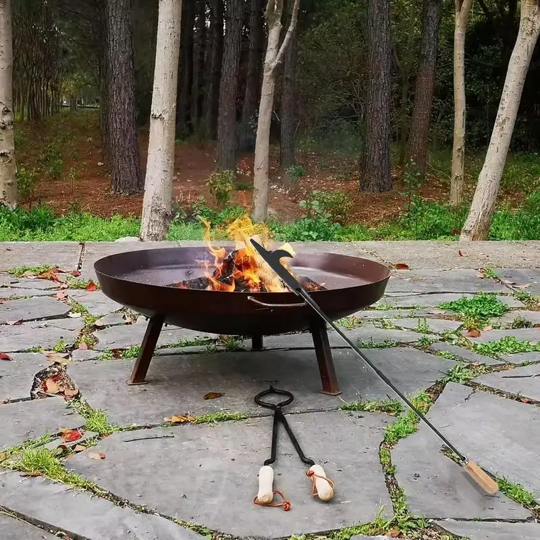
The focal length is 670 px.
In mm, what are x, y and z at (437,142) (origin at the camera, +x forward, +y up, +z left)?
(15547, 2962, -3890)

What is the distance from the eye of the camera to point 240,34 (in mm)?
12305

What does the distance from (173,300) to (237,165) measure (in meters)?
12.2

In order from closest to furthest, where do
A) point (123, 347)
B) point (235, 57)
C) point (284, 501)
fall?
point (284, 501) → point (123, 347) → point (235, 57)

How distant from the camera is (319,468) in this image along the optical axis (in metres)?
1.82

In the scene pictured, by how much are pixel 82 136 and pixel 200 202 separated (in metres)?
9.34

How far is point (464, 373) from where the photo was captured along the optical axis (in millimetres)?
2725

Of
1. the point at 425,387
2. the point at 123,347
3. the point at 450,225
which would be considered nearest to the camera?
the point at 425,387

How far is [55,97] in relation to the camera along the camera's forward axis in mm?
19547

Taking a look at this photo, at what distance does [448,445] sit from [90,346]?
1771 mm

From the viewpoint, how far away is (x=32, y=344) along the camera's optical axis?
119 inches

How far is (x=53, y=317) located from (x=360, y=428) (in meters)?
1.93

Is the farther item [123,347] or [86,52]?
[86,52]

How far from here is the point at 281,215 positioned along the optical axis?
10.3m

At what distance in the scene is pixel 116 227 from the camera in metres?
7.67

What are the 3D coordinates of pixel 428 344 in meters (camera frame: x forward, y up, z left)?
(3.16, -0.35, -0.75)

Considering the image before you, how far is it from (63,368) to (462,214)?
7.02m

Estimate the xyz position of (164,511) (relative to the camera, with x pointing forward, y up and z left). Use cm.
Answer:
(167, -60, 26)

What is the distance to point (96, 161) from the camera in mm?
14250

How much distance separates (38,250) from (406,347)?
9.60 ft

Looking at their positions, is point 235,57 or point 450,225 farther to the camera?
point 235,57

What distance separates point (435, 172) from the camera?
13.2 meters
